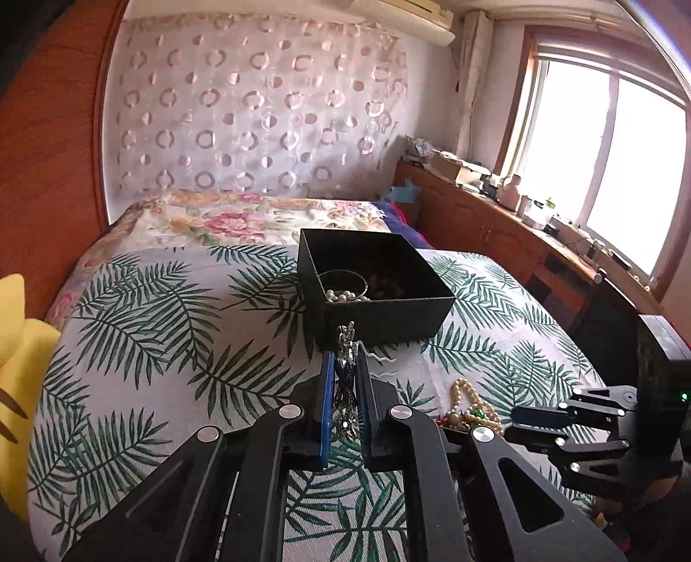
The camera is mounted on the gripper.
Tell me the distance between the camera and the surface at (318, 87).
1.52 m.

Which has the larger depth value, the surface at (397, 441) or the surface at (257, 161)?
The surface at (257, 161).

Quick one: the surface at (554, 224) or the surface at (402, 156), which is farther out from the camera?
The surface at (402, 156).

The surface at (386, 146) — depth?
2.00 m.

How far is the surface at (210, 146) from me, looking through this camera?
1.54 m.

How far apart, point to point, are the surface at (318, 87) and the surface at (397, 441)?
2.15 m.

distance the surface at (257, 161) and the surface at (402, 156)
1.25 m.

